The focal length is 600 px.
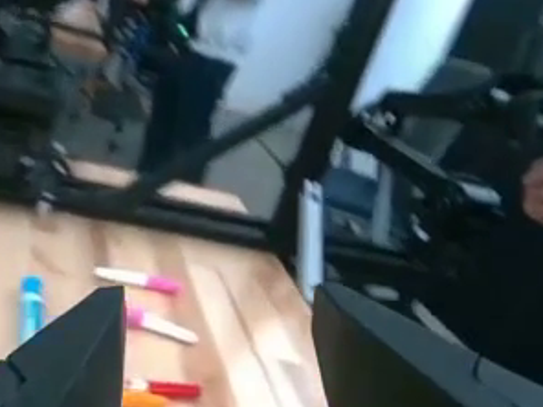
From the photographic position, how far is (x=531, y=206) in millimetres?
833

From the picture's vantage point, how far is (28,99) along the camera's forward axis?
0.604m

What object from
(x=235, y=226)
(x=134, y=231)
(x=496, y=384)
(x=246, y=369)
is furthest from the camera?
(x=235, y=226)

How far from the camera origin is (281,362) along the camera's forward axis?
568 mm

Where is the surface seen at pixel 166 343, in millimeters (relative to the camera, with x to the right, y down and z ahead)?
(-95, 125, 520)

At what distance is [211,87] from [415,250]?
1398 mm

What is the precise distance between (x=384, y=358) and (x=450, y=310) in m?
2.923

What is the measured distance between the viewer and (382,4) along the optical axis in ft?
2.275

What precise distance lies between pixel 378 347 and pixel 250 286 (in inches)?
23.93

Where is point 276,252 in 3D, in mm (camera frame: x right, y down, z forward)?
(3, 64, 794)

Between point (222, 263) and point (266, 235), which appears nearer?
point (222, 263)

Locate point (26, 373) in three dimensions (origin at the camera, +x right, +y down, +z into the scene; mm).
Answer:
(-29, 20, 66)

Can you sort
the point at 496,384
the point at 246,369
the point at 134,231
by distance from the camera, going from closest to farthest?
the point at 496,384 → the point at 246,369 → the point at 134,231

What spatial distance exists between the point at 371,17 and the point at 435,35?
10.977 ft

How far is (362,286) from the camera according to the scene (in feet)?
2.818

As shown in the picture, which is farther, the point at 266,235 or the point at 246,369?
the point at 266,235

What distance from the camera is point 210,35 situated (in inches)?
80.67

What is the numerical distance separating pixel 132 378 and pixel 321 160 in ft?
1.286

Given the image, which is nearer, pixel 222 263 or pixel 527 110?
pixel 222 263

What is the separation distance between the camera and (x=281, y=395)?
0.519 meters

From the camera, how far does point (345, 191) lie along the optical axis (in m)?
2.482

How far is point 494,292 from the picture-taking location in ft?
8.711
